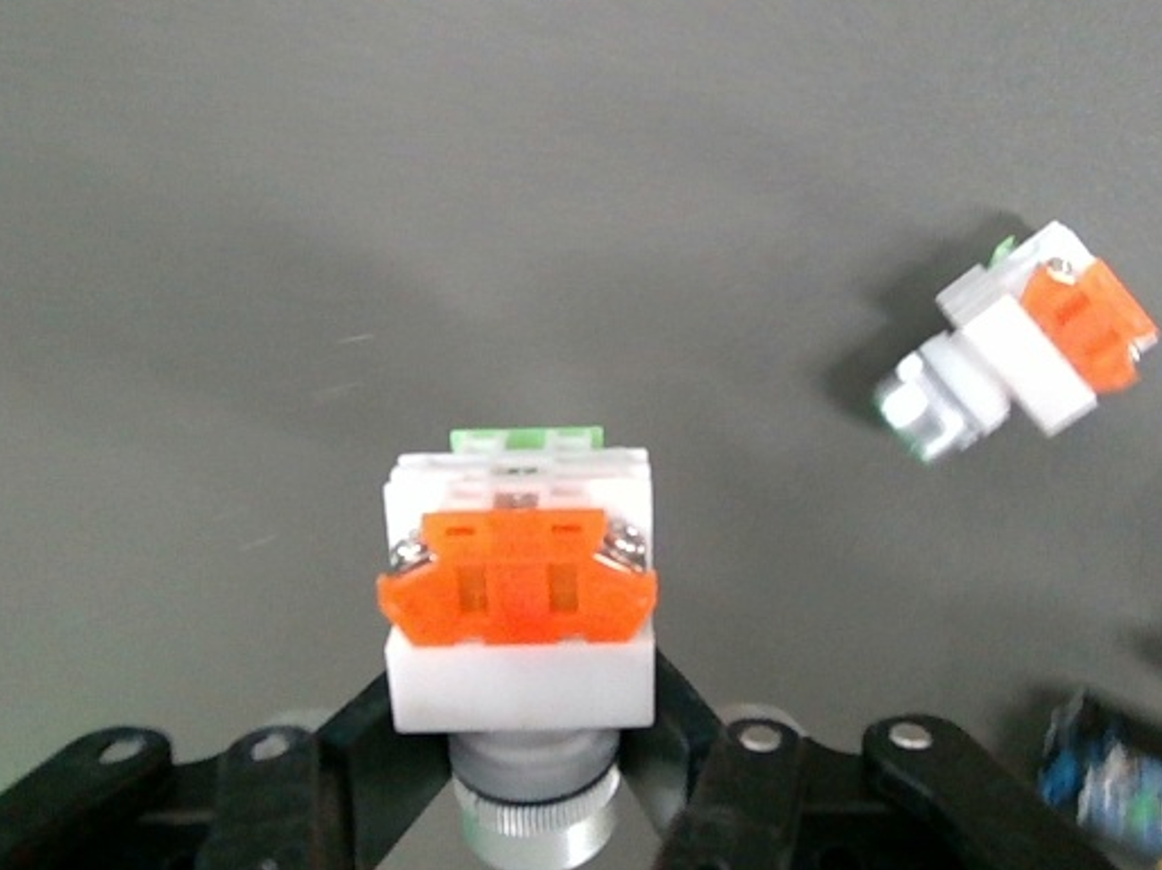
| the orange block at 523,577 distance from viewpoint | 11.0cm |
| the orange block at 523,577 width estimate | 1.8cm |
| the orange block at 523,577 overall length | 3.5cm |
